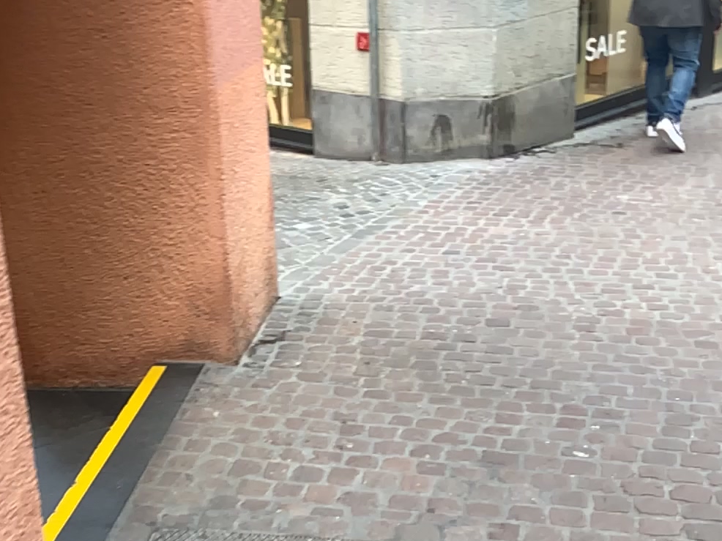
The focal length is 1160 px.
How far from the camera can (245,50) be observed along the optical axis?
4.30m

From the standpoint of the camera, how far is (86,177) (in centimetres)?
410

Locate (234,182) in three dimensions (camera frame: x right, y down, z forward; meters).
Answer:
(-0.46, -0.32, 4.21)

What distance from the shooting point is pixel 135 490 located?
326cm

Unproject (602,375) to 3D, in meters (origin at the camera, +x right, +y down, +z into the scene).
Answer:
(0.83, 0.36, 4.17)

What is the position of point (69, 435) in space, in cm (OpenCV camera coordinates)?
(-99, 56, 389)

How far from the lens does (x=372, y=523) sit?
3.10m

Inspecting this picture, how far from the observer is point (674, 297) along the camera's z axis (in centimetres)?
502

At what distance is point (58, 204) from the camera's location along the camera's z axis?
415 centimetres

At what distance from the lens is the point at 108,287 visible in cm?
424

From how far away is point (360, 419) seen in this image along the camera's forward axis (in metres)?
3.77

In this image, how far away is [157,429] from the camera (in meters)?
3.67
